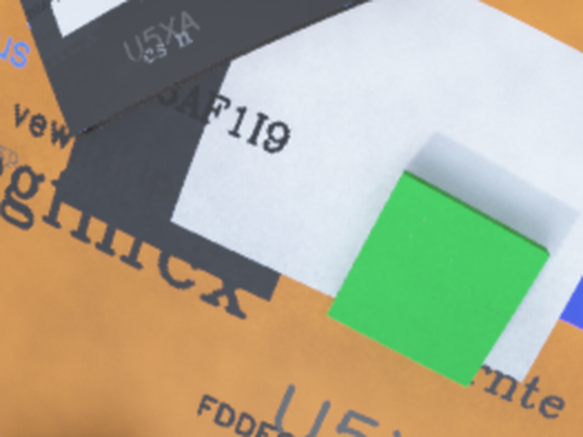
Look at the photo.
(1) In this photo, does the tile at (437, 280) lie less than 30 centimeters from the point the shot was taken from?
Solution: Yes.
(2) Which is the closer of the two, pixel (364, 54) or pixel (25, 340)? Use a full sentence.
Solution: Of pixel (25, 340) and pixel (364, 54), the one nearer the lens is pixel (364, 54).
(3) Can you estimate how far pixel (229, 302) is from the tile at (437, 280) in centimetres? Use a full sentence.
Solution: Going straight from the tile at (437, 280) to pixel (229, 302) covers 7.2 centimeters.
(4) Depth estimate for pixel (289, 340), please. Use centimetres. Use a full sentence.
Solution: The depth of pixel (289, 340) is 23.6 centimeters.
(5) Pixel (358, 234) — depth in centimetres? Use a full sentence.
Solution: The camera sees pixel (358, 234) at a depth of 22.3 centimeters.
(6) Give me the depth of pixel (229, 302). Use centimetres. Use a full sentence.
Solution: Pixel (229, 302) sits 23.8 centimeters from the camera.
